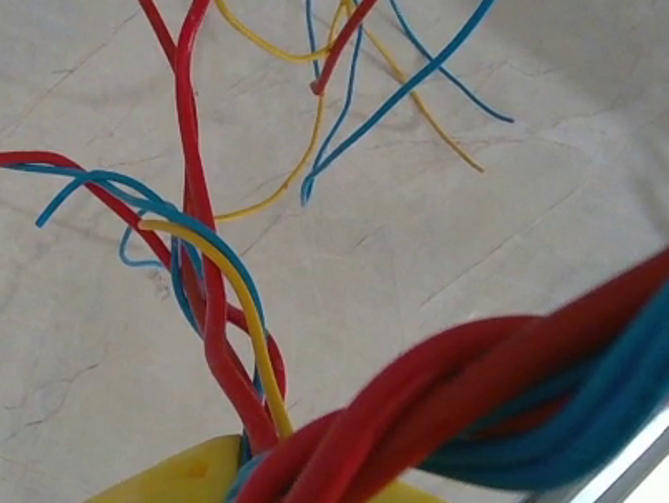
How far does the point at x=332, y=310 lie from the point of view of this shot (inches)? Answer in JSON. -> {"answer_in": 10.8}
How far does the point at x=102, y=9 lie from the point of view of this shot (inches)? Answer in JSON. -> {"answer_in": 9.8}
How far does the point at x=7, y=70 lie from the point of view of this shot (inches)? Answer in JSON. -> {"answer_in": 9.2}
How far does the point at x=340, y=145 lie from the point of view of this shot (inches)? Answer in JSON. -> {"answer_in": 11.1}
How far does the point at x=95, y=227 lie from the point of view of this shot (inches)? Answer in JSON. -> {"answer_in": 9.5}
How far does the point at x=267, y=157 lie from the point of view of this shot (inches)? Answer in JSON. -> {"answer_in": 10.6}
